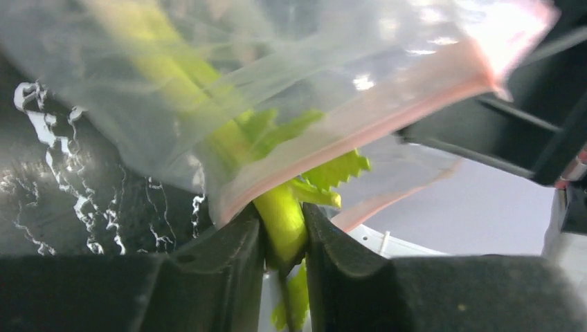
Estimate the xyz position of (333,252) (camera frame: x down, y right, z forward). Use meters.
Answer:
(0.022, 0.012, 0.079)

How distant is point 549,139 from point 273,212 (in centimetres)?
12.7

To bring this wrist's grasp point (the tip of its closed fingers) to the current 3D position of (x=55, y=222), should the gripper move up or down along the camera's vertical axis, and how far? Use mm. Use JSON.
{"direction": "down", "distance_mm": 29}

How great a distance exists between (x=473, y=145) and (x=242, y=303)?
0.371ft

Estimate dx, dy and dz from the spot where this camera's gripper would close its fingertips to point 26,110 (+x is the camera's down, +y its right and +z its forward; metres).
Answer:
(-0.063, -0.202, 0.081)

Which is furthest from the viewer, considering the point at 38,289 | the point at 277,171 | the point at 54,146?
the point at 54,146

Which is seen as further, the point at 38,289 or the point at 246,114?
the point at 246,114

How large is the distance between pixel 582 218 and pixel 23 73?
1.448 feet

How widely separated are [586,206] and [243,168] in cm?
25.8

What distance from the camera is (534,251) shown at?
0.61 meters

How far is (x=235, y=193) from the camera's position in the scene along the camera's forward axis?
11.1 centimetres

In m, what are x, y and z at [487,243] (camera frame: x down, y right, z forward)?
(0.163, 0.434, 0.644)

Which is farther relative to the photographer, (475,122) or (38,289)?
(475,122)

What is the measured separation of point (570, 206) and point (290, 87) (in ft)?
0.82

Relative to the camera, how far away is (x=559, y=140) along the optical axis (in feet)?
0.43

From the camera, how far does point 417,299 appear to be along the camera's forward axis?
0.101 feet

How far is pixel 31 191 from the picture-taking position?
0.789 ft

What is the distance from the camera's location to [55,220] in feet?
0.85

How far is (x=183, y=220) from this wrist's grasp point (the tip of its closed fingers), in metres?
0.28

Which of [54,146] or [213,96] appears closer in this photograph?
[213,96]

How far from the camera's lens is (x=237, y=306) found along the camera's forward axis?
0.07 m

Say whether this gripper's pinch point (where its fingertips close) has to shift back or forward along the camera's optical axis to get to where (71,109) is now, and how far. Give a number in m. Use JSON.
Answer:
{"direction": "forward", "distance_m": 0.108}

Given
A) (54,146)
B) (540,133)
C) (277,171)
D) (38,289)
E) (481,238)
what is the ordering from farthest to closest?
(481,238), (54,146), (540,133), (277,171), (38,289)

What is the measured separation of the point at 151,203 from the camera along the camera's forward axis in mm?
340

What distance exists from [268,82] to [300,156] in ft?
0.11

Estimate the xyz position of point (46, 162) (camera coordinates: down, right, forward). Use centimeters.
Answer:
(-0.6, -20.2, 24.7)

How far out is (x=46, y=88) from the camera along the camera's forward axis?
0.785ft
